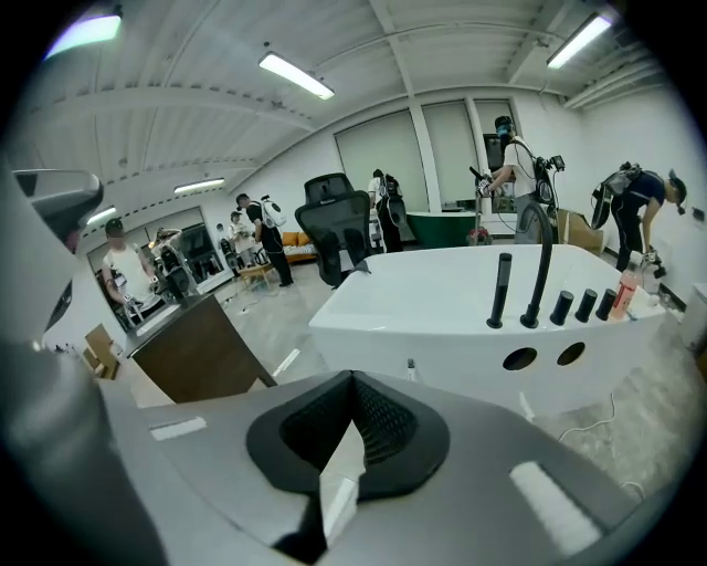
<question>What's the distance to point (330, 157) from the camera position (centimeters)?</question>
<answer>294.2 centimeters.</answer>
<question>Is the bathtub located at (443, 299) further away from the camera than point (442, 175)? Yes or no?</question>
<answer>no</answer>
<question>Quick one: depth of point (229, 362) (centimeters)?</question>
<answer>About 68.2 centimeters.</answer>
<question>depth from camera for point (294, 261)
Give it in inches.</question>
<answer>Roughly 155.6 inches from the viewpoint.</answer>
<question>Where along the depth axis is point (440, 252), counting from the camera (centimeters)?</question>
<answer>91.9 centimeters or so.</answer>
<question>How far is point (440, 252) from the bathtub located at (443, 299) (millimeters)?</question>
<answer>279 millimeters</answer>
